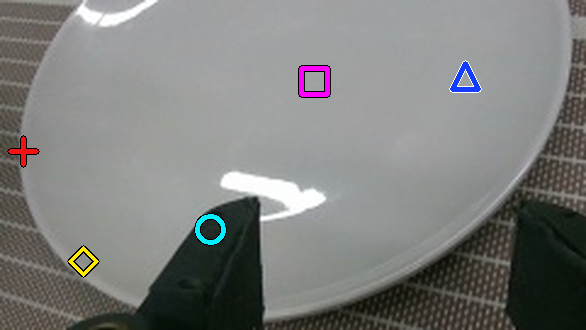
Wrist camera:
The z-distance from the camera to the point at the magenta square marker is 8.0 inches.
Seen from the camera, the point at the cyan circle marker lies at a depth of 3.5 inches.
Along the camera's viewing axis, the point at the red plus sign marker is 8.1 inches out.
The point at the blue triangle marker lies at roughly 7.2 inches from the camera.
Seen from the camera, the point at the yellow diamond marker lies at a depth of 6.7 inches.
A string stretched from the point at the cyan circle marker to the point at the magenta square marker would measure 4.9 inches.
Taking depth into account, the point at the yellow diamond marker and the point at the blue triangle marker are 5.5 inches apart.
